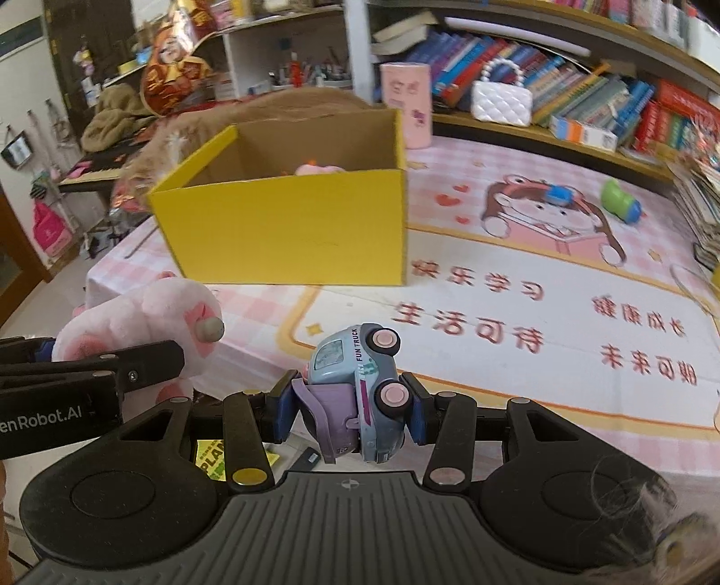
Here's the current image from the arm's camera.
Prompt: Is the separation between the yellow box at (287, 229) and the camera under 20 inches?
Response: yes

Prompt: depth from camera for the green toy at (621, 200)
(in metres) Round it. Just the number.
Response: 0.36

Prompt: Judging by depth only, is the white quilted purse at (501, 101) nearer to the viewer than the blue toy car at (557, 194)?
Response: no

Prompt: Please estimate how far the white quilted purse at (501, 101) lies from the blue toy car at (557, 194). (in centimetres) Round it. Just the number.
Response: 28

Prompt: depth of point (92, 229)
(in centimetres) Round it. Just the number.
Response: 203

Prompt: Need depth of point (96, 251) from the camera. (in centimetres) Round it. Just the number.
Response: 194

